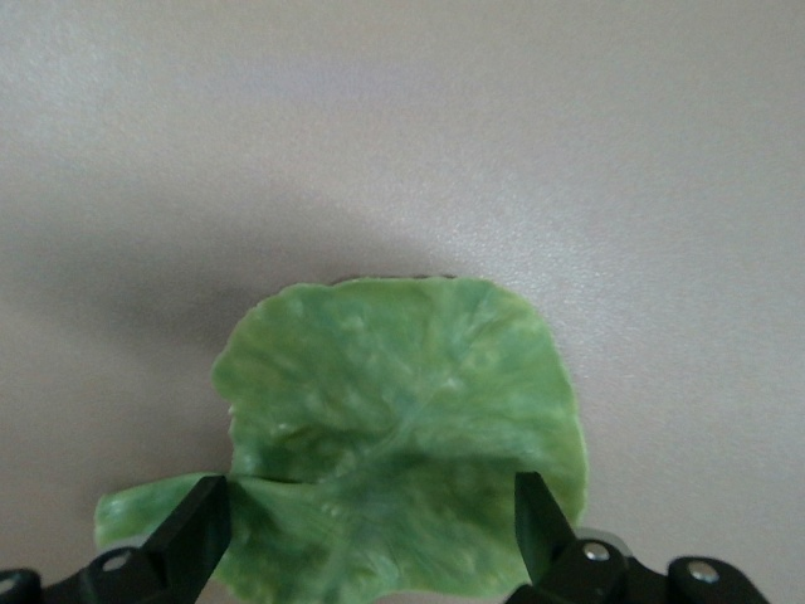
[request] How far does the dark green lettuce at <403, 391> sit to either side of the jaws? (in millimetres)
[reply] right: 10
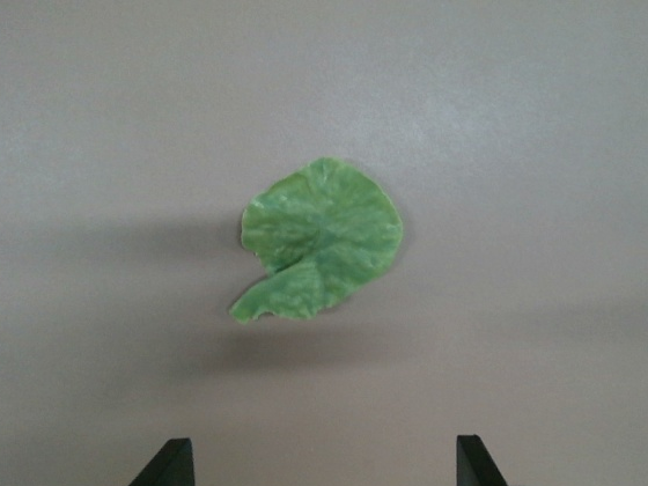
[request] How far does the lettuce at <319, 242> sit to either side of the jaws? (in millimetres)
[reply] left: 14
